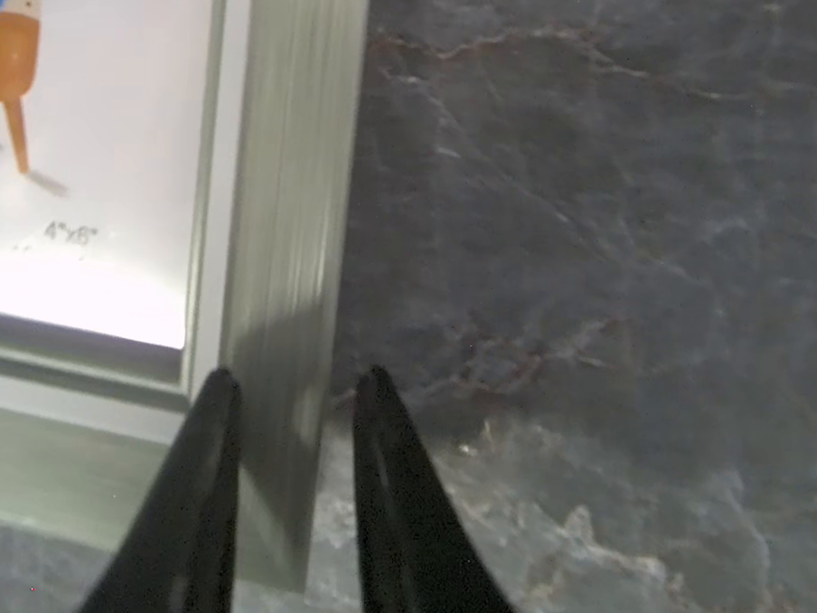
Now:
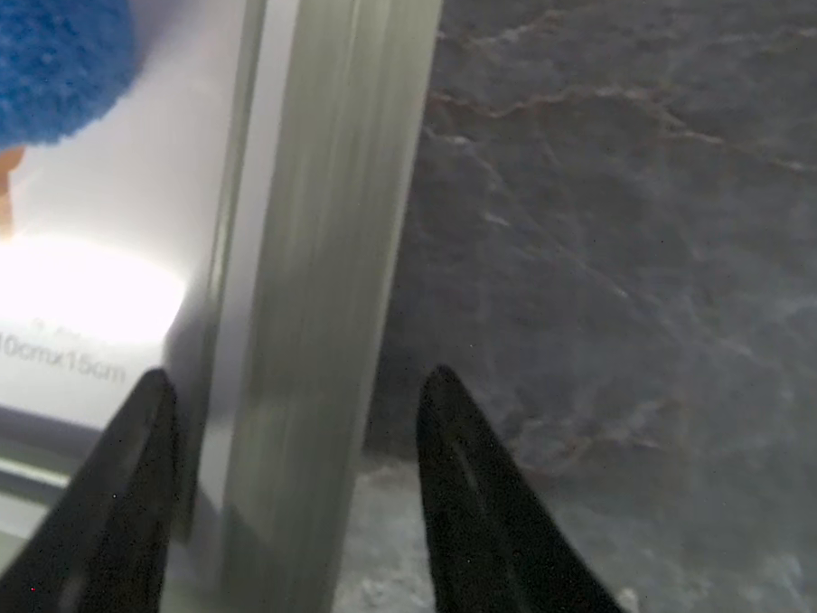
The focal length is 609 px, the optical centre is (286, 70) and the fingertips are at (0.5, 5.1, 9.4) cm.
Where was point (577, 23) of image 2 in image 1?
out of view
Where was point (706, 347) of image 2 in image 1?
[642, 268]
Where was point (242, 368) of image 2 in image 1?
[224, 286]
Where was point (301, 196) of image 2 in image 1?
[265, 136]
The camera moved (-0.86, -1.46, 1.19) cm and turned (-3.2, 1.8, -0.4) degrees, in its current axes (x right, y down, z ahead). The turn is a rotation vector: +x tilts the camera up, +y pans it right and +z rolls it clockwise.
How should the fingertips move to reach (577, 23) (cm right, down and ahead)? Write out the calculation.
Same point in image 1: out of view, so can't triangulate
Estimated depth ~ 9.2 cm
Right of the camera = (x - centre x) * depth / focal length = (577 - 286) * 9.2 / 609 = 4.4 cm
Down from the camera = (y - centre y) * depth / focal length = (23 - 70) * 9.2 / 609 = -0.7 cm
From the fingertips = (right, down, depth) - fingertips = (4.4, -0.7, 9.2) - (0.5, 5.1, 9.4) = (3.9, -5.8, -0.2) cm
Would the fingertips close on that exact spot? no
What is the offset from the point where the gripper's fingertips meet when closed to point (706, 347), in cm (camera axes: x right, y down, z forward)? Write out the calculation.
Same point in image 1: (642, 268)
Lens distortion: small
Without the rotation = (642, 268) rotated by (3.2, -1.8, 0.4) degrees = (610, 230)
Parallax in y = 230 - 347 = -117 px
Pixels from centre = 230 - 70 = 160 px
Depth = (focal length * move down - pixels from centre * move ahead) / parallax = (609 * (-1.46) - 160 * 1.19) / (-117) = (-889.14 - 190.4) / (-117) = -1079.54 / (-117) = 9.2 cm
Right of the camera ~ 6.4 cm
Down from the camera ~ 3.9 cm
From the fingertips = (right, down, depth) - fingertips = (6.4, 3.9, 9.2) - (0.5, 5.1, 9.4) = (5.9, -1.2, -0.2) cm
Would the fingertips close on that exact spot? no
